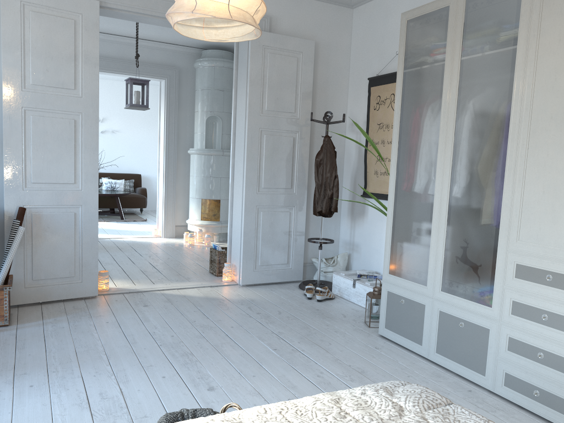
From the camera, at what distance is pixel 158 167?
745cm

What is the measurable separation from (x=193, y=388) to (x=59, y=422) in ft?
2.10

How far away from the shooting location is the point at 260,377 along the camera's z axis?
2666 mm

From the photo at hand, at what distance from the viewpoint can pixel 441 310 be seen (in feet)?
9.54

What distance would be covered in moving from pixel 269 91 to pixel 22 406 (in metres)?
3.22

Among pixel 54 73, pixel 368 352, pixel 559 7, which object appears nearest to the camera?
pixel 559 7

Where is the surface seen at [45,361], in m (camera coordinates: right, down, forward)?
(-1.33, 0.79, 2.74)

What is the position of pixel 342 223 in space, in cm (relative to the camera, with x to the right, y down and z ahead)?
(64, 3, 510)

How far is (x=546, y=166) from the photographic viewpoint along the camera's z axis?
2.31 metres

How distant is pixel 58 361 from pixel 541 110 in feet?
9.36

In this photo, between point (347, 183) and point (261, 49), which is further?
point (347, 183)

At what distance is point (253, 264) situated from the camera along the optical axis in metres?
4.63

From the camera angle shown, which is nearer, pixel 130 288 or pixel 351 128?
pixel 130 288

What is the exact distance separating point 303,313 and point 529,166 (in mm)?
2061

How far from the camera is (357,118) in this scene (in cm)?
485

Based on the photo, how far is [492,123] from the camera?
4.76 metres

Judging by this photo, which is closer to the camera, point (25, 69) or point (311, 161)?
point (25, 69)

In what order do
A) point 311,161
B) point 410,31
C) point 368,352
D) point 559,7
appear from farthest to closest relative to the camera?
point 410,31 → point 311,161 → point 368,352 → point 559,7

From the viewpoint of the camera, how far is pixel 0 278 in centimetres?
335

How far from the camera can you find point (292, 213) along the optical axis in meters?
4.77

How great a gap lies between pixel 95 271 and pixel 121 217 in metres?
5.49

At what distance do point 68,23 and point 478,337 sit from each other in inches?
140

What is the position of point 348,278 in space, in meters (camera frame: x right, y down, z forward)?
(0.59, 0.51, 4.30)
